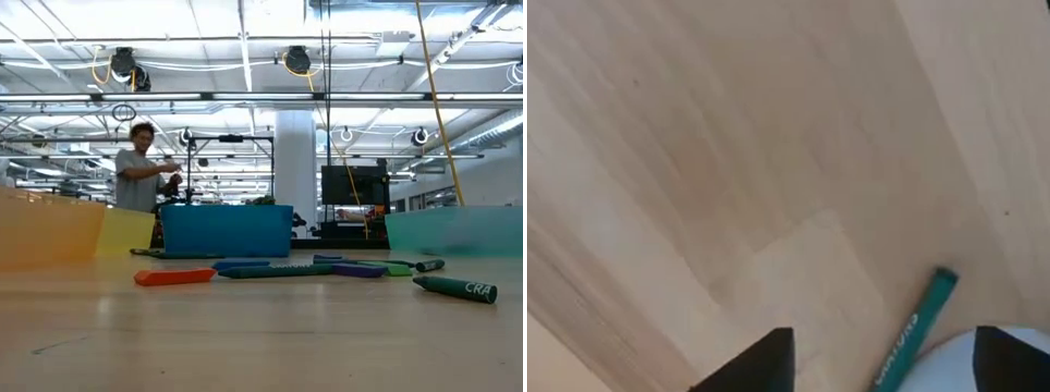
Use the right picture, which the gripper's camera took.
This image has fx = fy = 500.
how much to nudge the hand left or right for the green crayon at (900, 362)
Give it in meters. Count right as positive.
0.012
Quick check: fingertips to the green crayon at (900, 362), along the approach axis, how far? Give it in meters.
0.068
